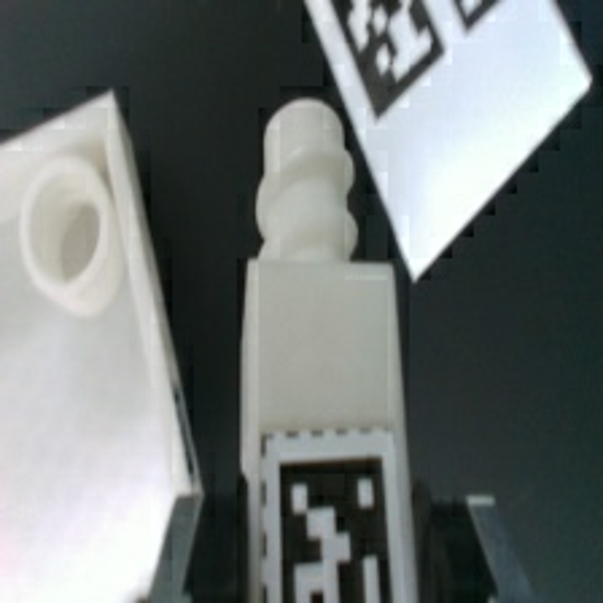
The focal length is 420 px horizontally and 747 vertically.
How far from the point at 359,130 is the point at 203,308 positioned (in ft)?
0.32

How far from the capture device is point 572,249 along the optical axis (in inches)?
9.20

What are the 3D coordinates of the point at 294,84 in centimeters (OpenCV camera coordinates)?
(-0.6, -6.2, 22.2)

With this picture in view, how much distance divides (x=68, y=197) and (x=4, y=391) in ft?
0.17

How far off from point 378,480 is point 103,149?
158 millimetres

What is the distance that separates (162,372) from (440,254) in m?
0.14

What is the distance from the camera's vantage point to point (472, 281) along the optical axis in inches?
8.73

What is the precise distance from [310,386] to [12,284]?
16.5 centimetres

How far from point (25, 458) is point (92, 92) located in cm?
9.8

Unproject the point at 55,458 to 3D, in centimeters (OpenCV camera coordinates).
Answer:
(-10.4, 3.8, 17.7)

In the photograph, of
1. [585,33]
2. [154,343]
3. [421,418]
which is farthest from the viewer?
[585,33]

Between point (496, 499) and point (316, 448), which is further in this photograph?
point (496, 499)

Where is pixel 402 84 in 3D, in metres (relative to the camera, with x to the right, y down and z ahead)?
(0.053, -0.065, 0.233)

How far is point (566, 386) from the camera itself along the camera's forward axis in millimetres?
221

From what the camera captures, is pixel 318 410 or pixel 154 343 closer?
pixel 318 410

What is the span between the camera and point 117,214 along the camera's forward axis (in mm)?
184

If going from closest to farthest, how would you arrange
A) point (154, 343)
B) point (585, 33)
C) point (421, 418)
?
point (154, 343) < point (421, 418) < point (585, 33)

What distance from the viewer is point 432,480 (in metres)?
0.20

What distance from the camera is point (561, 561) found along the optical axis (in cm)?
20.8

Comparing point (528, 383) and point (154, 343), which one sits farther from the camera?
point (528, 383)

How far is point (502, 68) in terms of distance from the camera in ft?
0.80

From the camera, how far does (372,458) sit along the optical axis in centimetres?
8.0

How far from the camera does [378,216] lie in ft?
0.72
